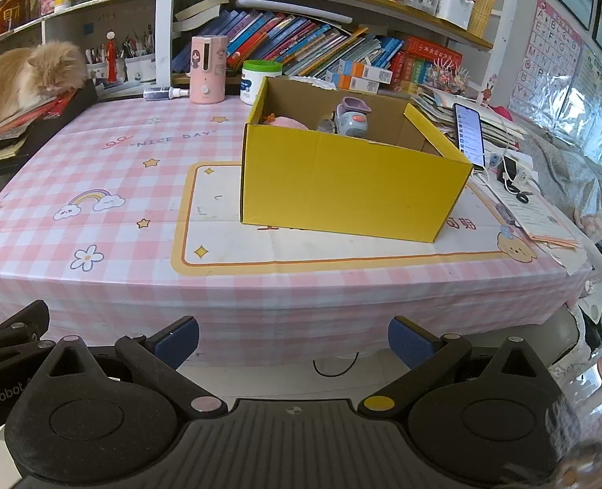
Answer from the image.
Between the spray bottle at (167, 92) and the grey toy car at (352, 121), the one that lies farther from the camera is the spray bottle.
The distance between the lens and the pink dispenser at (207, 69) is 22.1 inches.
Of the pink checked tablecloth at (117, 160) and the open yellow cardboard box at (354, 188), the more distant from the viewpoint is the pink checked tablecloth.
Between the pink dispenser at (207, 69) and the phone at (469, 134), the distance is 24.4 inches.
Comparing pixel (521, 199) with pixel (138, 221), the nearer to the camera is pixel (138, 221).
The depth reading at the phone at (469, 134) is 22.7 inches.
